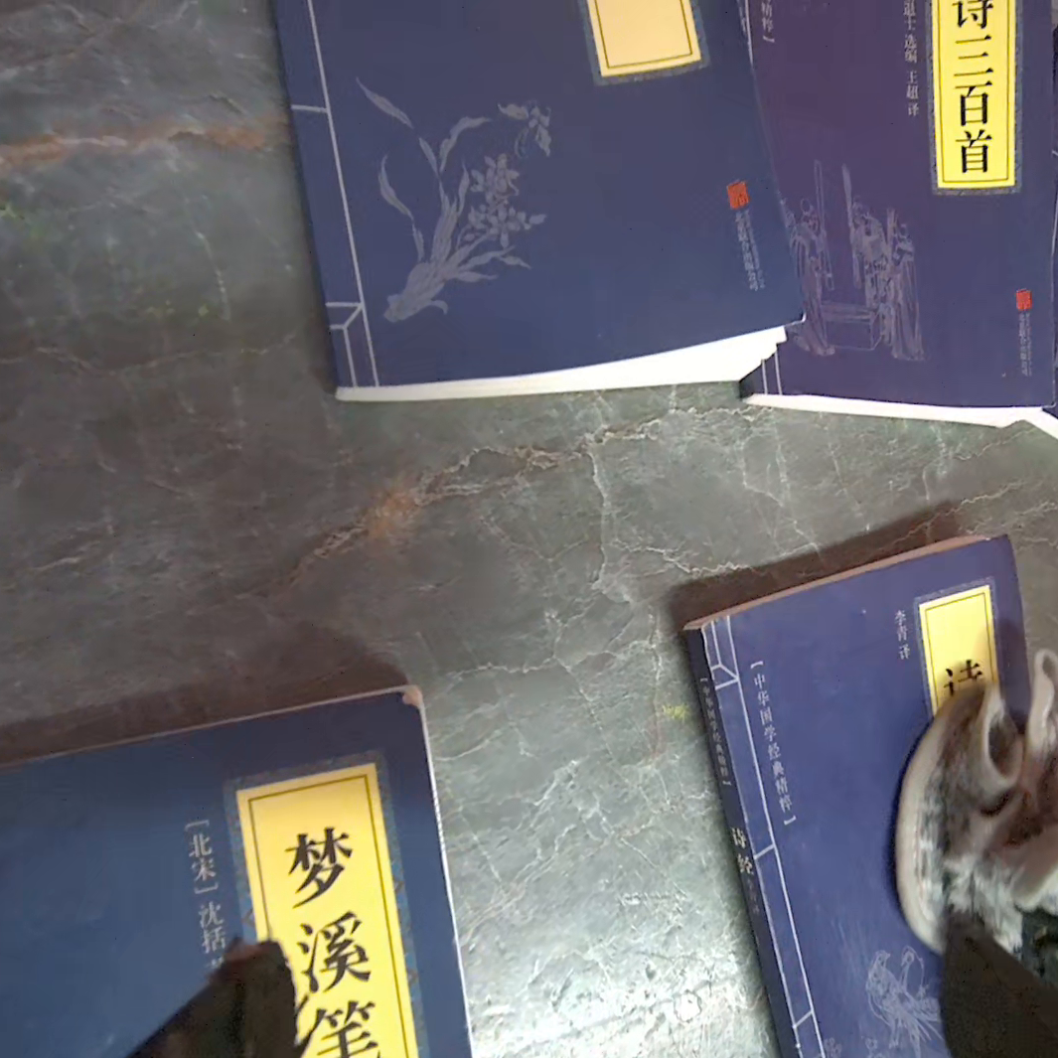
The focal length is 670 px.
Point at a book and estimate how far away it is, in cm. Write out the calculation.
Position in the image: (550, 236)
Endpoints: (307, 202), (772, 176)
Size in pixels = sqrt((772 - 307)^2 + (202 - 176)^2) = 466 px
True size ≈ 12.8 cm
Depth = focal length * true size / size in pixels = 670 * 12.8 / 466 = 18.4 cm
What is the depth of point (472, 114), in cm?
18.6
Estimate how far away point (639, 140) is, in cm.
19.4
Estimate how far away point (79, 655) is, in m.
0.153
